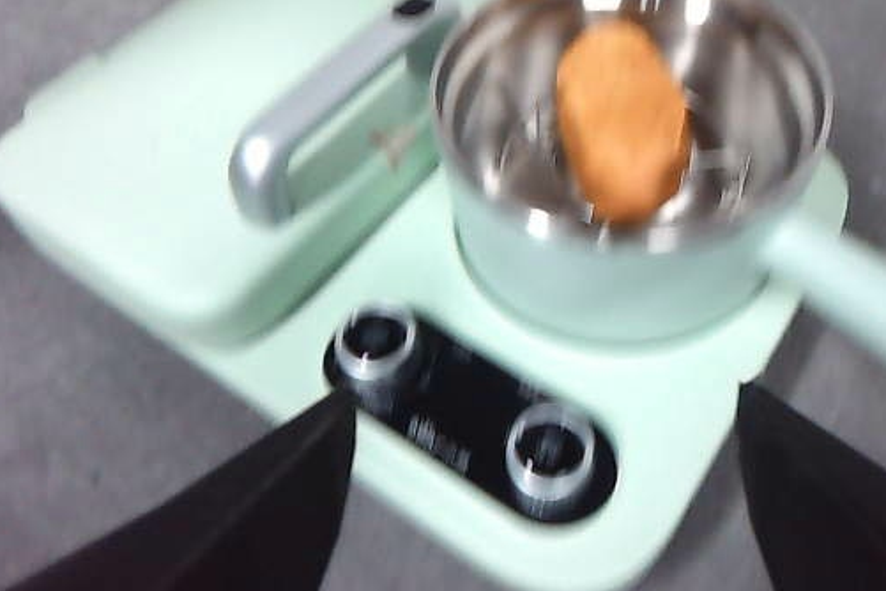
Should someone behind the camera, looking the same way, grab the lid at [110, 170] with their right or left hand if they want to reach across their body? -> Right.
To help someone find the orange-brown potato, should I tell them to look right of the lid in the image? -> Yes.
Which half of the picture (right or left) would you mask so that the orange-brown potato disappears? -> Right.
